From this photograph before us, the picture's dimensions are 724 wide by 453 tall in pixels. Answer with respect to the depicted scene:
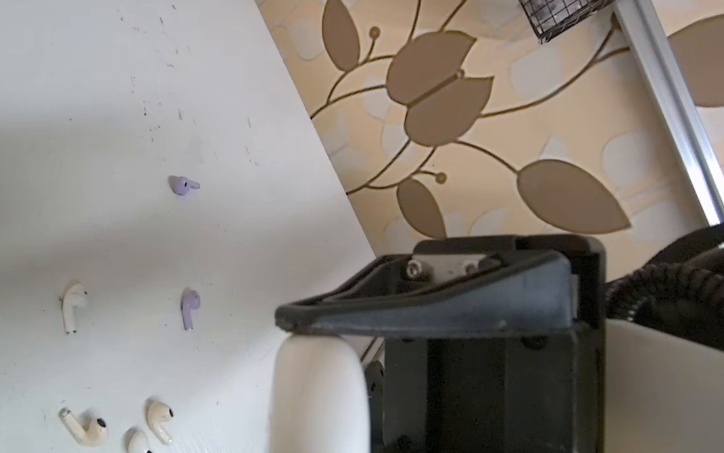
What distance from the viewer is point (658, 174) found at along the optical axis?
65.4 centimetres

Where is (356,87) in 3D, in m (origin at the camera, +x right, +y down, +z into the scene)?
(-0.016, -0.206, 0.752)

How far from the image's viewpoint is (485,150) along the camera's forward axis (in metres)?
0.713

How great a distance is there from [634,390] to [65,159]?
363mm

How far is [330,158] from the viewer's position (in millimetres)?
791

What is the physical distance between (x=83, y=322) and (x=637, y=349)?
30.5 cm

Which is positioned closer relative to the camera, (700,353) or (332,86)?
(700,353)

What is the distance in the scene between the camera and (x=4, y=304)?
24.3cm

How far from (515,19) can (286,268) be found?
0.442 metres

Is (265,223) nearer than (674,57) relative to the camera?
Yes

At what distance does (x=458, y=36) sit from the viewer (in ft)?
2.268

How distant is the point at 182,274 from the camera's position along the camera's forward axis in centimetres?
37.4

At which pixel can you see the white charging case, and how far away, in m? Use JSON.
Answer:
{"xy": [314, 416], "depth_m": 0.092}

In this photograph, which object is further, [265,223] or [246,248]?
[265,223]

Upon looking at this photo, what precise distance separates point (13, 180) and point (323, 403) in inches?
11.85

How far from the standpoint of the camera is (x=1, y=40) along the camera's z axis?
0.309 meters

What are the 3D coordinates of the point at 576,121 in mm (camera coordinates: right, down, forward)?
(277, -127, 670)

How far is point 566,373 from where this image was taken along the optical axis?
13.7 cm
